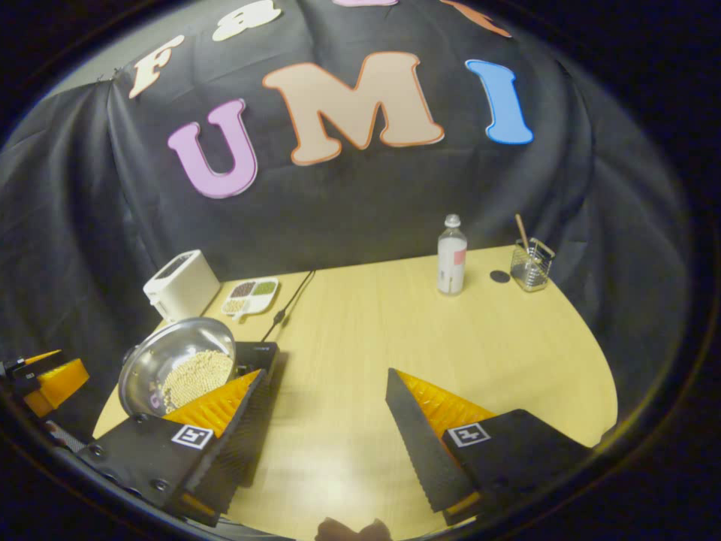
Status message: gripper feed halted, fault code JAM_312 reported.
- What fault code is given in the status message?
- The status message reports the fault code JAM_312.
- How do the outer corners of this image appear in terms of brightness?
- Very dark, nearly black
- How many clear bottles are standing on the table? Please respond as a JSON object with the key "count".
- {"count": 1}
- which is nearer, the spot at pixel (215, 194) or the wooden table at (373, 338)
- The wooden table at (373, 338)
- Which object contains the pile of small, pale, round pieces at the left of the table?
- A shiny metal bowl
